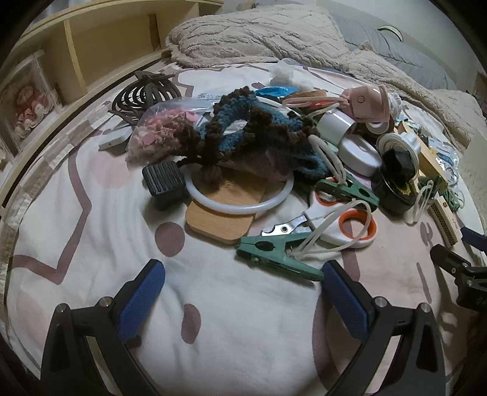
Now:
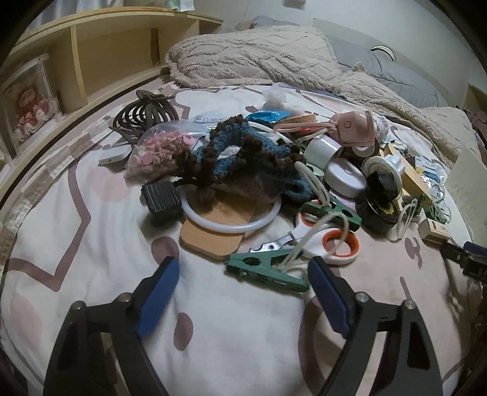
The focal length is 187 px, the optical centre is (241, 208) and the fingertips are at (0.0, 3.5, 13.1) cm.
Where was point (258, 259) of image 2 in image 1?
[271, 243]
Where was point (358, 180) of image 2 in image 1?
[373, 158]
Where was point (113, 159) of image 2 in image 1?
[113, 143]
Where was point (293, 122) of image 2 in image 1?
[303, 96]
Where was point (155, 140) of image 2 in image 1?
[156, 119]
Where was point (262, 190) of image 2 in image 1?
[272, 167]
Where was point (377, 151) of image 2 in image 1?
[391, 128]
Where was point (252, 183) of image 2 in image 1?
[261, 159]
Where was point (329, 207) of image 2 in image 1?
[345, 186]
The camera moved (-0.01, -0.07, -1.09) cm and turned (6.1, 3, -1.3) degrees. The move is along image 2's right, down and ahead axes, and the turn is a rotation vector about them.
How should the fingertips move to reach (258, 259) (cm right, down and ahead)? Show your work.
Match in image 1: (271, 243)
Lens distortion: small
Corrected for the turn = (271, 243) rotated by (-6.1, -3, 1.3) degrees = (261, 264)
Shift in y = 264 - 259 = 5 px, too small to triangulate
Estimated depth ≈ 11.3 cm
Right of the camera = (x - centre x) * depth / focal length = (258 - 241) * 11.3 / 187 = 1.0 cm
Down from the camera = (y - centre y) * depth / focal length = (259 - 208) * 11.3 / 187 = 3.1 cm
Offset = (right, down, depth) - fingertips = (1.0, 3.1, 11.3) - (0.0, 3.5, 13.1) = (1.0, -0.4, -1.8) cm
Is that point where the fingertips would close? yes
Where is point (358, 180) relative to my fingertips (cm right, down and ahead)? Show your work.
Match in image 1: (373, 158)
Lens distortion: too large to triangulate
Estimated depth ≈ 16.7 cm
Right of the camera ≈ 12.2 cm
Down from the camera ≈ -3.0 cm
Offset = (right, down, depth) - fingertips = (12.2, -3.0, 16.7) - (0.0, 3.5, 13.1) = (12.2, -6.5, 3.6) cm
Is that point where the fingertips would close? no
